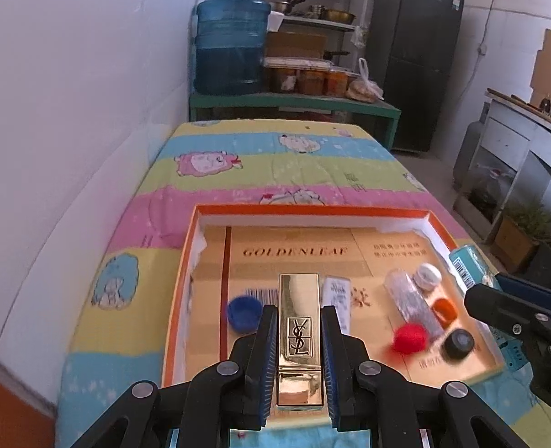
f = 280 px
As far as I can tell, the spot at 477,131 is 1311 mm from the camera.
In the comparison between the spot at 92,289 and the spot at 428,140, the closer to the camera is the spot at 92,289.
The distance from the camera to the spot at 161,274 is 268 mm.
Of the two, the spot at 404,10 and the spot at 140,168, the one nearest the camera is the spot at 140,168.
Relative to the camera, the spot at 408,256 sits at a depth of 309 mm.
A straight line from the spot at 408,256 to the spot at 428,140 would be 2220 mm long.
